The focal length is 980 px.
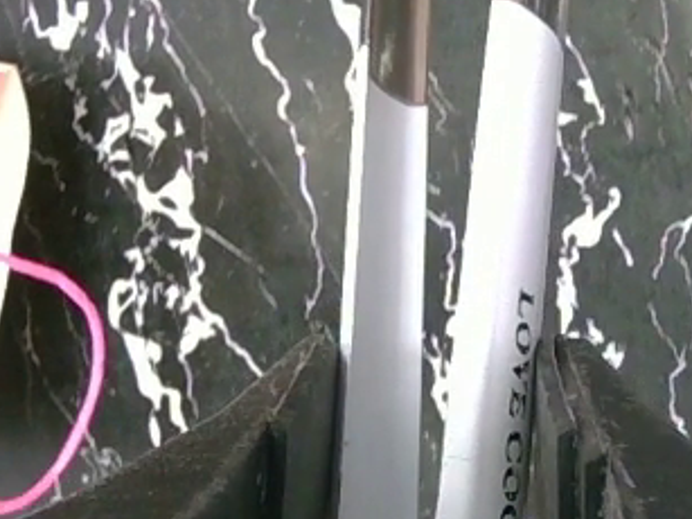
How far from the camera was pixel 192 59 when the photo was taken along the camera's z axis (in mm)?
363

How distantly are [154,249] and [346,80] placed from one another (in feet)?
0.36

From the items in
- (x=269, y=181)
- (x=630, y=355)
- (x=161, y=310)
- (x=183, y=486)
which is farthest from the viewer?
(x=161, y=310)

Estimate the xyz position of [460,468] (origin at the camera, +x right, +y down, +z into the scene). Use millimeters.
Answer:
(16, 28, 131)

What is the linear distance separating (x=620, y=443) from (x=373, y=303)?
53 mm

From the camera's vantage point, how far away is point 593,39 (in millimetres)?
277

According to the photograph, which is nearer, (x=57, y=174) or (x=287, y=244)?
(x=287, y=244)

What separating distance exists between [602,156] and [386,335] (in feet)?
0.54

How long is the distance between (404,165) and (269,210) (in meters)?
0.21

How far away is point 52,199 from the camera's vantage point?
1.360 ft

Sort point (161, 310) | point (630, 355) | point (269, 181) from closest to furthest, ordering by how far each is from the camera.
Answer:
1. point (630, 355)
2. point (269, 181)
3. point (161, 310)

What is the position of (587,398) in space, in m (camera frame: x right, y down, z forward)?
(0.028, 0.016, 0.109)

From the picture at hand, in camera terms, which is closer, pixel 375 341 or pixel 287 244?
pixel 375 341

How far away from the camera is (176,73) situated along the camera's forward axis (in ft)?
1.21

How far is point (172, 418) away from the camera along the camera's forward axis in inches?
15.61

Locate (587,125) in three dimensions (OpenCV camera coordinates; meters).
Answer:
(0.072, -0.040, 0.282)

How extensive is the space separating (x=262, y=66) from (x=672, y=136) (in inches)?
5.79

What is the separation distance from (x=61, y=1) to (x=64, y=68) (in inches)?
1.02

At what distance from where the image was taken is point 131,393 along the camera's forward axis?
40.6cm

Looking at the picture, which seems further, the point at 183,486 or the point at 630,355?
the point at 630,355

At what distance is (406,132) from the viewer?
0.481ft

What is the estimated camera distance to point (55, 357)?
0.43 meters

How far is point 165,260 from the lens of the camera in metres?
0.39
